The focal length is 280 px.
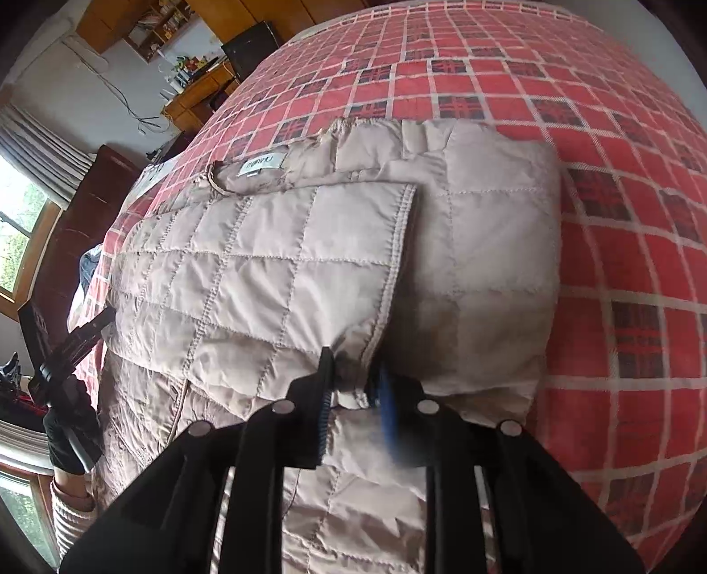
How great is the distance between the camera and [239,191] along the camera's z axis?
25.0 centimetres

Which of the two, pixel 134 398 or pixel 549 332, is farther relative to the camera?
pixel 134 398

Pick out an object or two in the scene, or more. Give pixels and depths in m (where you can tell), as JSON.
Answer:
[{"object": "jacket", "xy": [263, 265], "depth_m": 0.152}, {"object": "window", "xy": [17, 229]}]

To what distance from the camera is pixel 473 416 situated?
3.88 inches

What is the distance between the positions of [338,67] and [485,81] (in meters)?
0.239

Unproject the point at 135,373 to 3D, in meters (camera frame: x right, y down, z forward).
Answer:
(-0.232, 0.092, 0.209)

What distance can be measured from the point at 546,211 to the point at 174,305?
0.819ft

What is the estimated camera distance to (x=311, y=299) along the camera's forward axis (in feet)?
0.446

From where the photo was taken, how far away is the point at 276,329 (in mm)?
141

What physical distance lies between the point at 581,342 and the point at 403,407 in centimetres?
10.4

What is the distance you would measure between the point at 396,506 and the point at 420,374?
6.6 cm

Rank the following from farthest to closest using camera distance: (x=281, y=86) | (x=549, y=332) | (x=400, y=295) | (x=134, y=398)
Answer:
(x=281, y=86) > (x=134, y=398) > (x=400, y=295) > (x=549, y=332)

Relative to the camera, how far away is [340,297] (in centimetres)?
12.9

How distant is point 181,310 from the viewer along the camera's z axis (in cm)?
17.0

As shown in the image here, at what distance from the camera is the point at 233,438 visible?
0.069 meters

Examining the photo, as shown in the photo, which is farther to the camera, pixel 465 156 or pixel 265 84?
pixel 265 84

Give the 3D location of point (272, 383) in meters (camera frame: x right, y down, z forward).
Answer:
(-0.043, 0.051, 0.133)

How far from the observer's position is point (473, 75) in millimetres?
209
